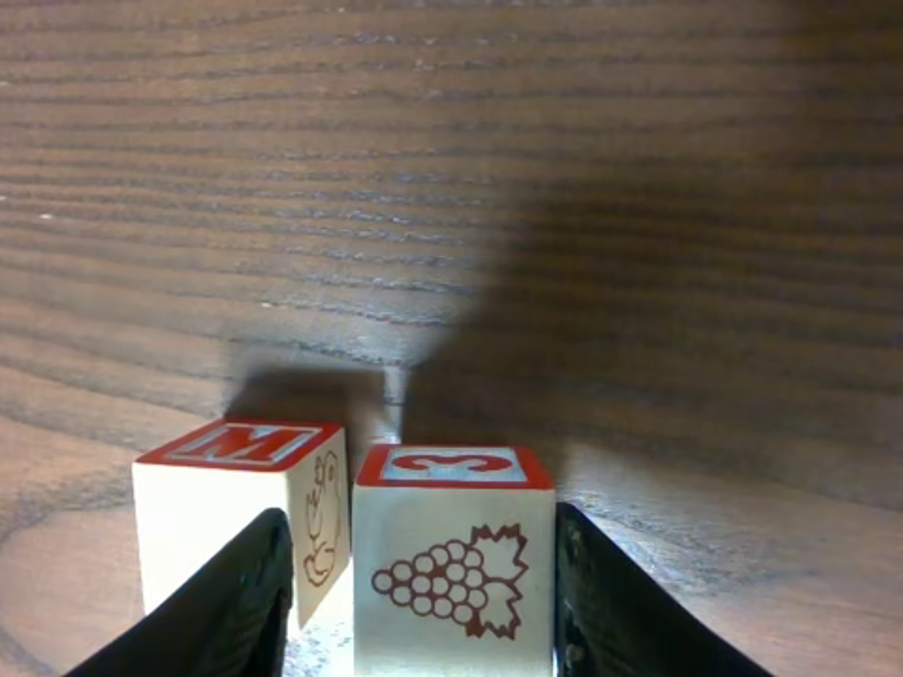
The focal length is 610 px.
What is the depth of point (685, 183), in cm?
10.5
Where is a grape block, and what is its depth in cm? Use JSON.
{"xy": [443, 563], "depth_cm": 8.7}
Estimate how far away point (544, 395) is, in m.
0.116
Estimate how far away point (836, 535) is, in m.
0.106
